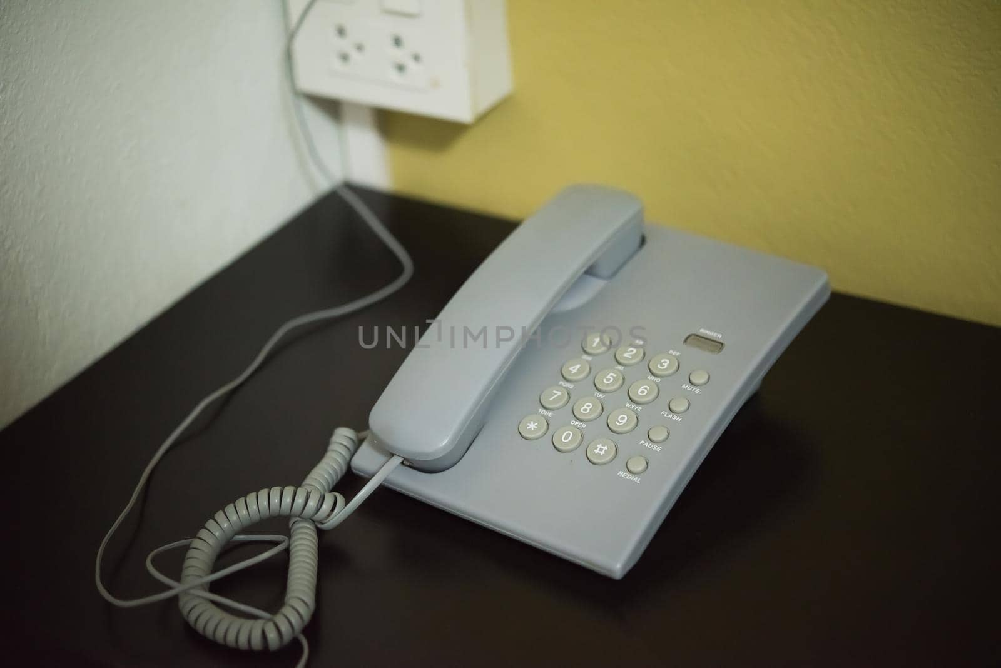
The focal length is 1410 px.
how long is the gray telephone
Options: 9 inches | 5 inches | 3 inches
9 inches
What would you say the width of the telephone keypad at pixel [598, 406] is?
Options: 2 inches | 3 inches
3 inches
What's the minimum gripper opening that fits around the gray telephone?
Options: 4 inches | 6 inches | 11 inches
6 inches
